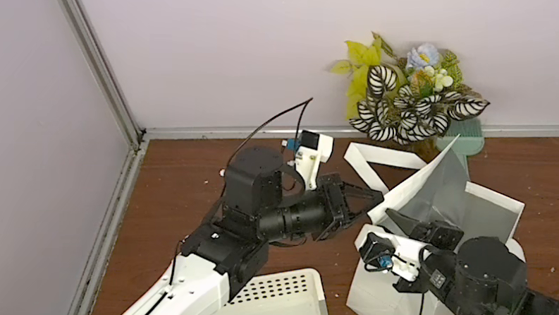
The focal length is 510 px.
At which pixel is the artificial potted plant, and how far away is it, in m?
(412, 98), 0.947 m
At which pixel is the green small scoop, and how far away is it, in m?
(469, 140), 1.212 m
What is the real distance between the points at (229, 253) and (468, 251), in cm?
26.3
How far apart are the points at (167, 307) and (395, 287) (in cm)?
28.1
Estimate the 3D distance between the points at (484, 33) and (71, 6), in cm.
81.5
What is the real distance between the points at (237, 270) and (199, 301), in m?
0.060
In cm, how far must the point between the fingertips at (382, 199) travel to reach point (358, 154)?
8.2
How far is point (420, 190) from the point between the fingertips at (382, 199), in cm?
8.7
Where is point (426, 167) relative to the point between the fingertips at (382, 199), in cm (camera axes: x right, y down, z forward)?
6.9, -4.7, 4.6
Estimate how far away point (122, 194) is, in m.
1.176
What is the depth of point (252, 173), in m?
0.582
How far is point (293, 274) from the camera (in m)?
0.912
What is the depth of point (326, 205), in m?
0.654
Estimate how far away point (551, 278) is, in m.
0.989
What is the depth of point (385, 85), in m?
0.961
